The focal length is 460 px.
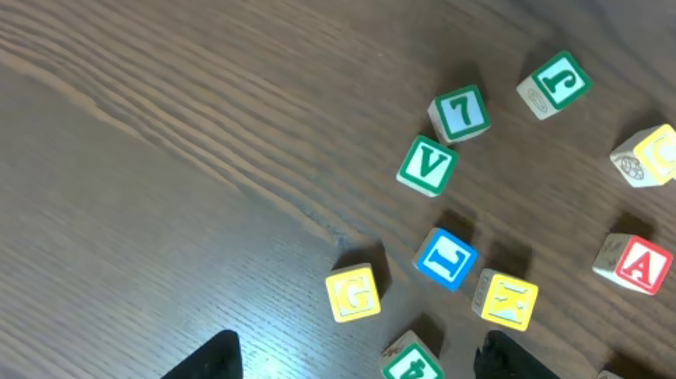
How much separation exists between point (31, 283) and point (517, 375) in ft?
1.201

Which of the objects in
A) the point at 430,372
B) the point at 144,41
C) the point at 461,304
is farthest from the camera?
the point at 144,41

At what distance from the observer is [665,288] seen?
305 millimetres

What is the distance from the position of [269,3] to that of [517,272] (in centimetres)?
26.3

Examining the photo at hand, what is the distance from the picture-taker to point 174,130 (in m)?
0.335

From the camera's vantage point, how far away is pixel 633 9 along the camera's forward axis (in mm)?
318

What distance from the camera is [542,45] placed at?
321 mm

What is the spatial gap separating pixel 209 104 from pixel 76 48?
0.110 metres

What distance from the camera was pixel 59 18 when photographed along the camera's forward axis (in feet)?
1.133

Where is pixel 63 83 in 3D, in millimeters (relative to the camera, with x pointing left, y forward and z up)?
(202, 342, 78)

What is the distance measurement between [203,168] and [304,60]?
10.6 centimetres

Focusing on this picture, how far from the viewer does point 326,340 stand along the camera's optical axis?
319 millimetres

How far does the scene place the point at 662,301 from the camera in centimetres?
30.5

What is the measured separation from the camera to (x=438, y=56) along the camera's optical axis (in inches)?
12.80

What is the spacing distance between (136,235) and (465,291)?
0.781 ft

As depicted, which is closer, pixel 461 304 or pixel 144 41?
pixel 461 304

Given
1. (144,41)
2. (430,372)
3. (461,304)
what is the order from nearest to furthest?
(430,372)
(461,304)
(144,41)

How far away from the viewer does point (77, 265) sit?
0.334 metres

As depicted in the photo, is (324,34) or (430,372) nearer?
(430,372)

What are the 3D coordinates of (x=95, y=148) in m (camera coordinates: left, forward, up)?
(0.176, 0.338, 0.029)

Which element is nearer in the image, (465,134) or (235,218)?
(465,134)

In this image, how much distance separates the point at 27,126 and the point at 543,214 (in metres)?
0.380

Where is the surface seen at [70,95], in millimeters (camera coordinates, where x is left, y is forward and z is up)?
(197, 341, 69)
